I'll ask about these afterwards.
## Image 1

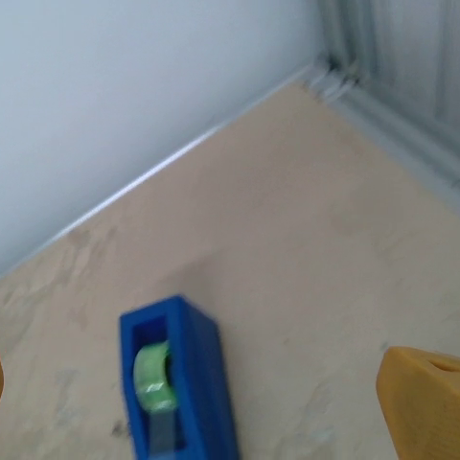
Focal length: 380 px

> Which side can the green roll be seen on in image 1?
left
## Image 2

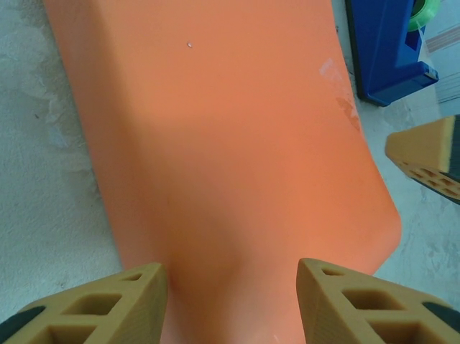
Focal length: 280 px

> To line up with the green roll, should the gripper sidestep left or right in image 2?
right
